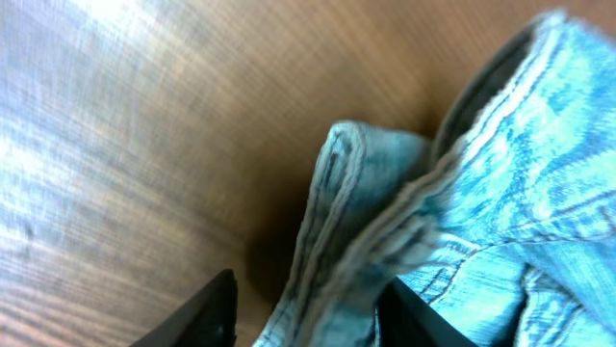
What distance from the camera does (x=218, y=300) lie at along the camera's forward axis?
3.00 inches

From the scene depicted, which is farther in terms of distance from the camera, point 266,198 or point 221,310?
point 266,198

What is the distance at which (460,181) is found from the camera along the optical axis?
0.311ft

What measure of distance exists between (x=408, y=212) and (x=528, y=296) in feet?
0.264

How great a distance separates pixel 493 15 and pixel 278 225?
11.0cm

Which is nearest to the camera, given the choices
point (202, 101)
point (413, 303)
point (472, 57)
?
point (413, 303)

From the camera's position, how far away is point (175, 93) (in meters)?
0.089

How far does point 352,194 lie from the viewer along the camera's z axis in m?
0.096

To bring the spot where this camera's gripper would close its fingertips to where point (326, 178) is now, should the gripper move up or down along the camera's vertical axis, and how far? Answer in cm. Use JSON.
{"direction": "up", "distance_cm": 3.2}

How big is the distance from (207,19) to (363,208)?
0.232 ft

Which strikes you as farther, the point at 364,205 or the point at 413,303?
the point at 364,205

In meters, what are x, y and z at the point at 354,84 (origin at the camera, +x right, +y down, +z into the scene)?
(0.015, -0.030, 0.105)

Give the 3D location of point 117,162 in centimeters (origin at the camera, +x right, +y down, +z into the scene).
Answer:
(-5.5, -0.3, 8.9)

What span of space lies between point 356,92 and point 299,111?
0.021 meters

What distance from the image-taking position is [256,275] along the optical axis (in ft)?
0.366

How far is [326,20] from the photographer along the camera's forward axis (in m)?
0.097

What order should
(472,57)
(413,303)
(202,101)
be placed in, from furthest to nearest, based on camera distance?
(472,57) > (202,101) > (413,303)

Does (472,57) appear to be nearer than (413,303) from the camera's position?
No

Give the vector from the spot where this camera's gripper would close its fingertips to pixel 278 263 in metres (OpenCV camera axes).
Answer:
(-0.010, -0.001, 0.018)

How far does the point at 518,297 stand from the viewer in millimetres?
127

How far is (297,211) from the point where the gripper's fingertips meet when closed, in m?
0.025

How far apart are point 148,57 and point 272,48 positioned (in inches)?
1.37

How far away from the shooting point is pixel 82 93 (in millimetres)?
82

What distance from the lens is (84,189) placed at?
0.089 m

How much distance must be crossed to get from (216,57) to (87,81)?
0.112 feet

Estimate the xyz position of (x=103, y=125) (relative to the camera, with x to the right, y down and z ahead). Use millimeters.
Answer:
(-57, -13, 86)

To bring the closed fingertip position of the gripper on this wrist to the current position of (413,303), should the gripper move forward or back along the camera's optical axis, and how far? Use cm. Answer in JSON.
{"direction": "back", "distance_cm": 2.5}
